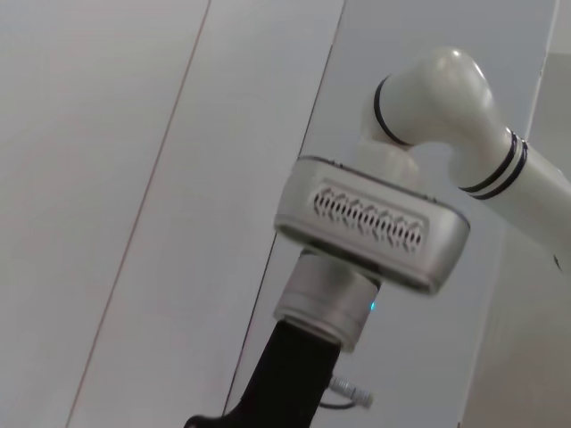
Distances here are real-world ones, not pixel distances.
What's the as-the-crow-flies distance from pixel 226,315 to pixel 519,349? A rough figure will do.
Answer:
The estimated distance from pixel 519,349 to pixel 226,315 is 1198 millimetres.
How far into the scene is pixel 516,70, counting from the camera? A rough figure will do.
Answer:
The range from the camera to pixel 516,70 is 936 millimetres.
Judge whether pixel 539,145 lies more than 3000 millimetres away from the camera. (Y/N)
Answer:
N
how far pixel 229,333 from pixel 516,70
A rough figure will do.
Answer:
The Euclidean distance from pixel 229,333 to pixel 516,70 measures 654 millimetres.
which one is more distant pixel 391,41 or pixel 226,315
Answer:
In terms of distance to the camera, between pixel 391,41 and pixel 226,315 the larger belongs to pixel 391,41.
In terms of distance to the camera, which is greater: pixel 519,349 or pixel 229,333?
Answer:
Given pixel 519,349 and pixel 229,333, the farther one from the lens is pixel 519,349.
